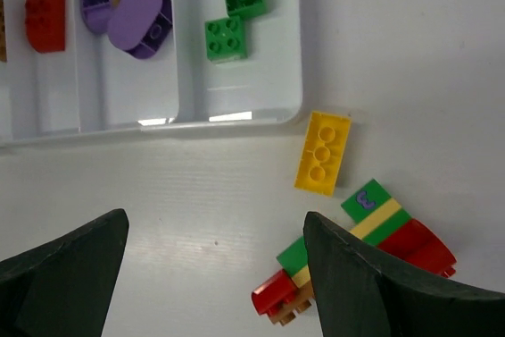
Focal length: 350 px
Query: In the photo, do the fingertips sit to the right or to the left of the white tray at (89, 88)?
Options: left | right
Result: right
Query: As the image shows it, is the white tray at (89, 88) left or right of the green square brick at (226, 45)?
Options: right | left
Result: left
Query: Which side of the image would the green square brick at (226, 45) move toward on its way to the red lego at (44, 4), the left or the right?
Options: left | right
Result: left
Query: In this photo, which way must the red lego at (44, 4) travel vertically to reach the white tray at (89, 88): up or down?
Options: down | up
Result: down
